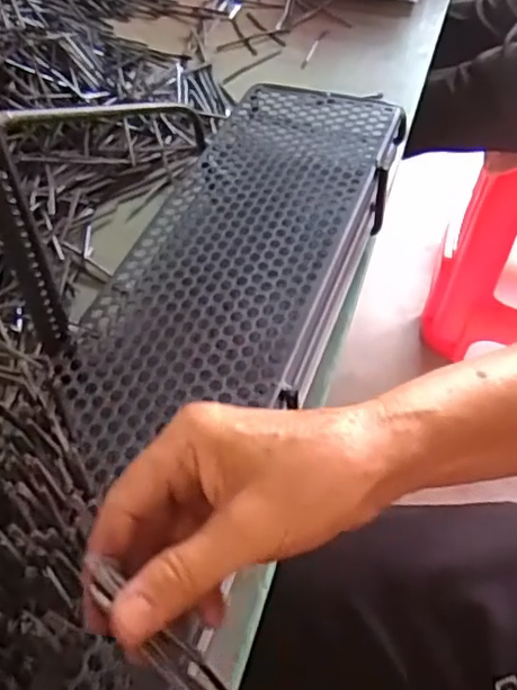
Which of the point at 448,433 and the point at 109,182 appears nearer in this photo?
the point at 448,433

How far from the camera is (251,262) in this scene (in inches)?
19.00

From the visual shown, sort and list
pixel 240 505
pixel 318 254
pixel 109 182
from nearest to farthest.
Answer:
pixel 240 505
pixel 318 254
pixel 109 182

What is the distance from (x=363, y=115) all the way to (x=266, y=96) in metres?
0.094

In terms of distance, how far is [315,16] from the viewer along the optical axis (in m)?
0.855

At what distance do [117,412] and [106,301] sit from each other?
0.088 m

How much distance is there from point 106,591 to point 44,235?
1.259 ft

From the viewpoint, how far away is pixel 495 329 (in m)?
1.177

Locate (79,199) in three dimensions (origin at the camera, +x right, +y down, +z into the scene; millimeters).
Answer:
(-160, -131, 622)

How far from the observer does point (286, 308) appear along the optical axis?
17.87 inches

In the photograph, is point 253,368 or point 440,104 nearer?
point 253,368

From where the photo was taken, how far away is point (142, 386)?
42.6 cm

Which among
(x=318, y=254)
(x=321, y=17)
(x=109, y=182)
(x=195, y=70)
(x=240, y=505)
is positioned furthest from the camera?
(x=321, y=17)

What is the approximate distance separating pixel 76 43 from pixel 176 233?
1.137ft

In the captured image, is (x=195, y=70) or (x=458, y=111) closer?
(x=195, y=70)

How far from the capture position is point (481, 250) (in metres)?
1.089

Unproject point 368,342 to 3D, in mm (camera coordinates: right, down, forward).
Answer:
(200, -8, 1270)

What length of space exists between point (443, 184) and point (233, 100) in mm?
714

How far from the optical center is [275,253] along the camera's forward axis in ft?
1.592

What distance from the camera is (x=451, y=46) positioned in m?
1.049

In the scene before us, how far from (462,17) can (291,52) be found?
1.329 ft

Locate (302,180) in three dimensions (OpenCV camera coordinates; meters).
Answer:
(0.034, -0.129, 0.532)

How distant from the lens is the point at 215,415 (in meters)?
0.294
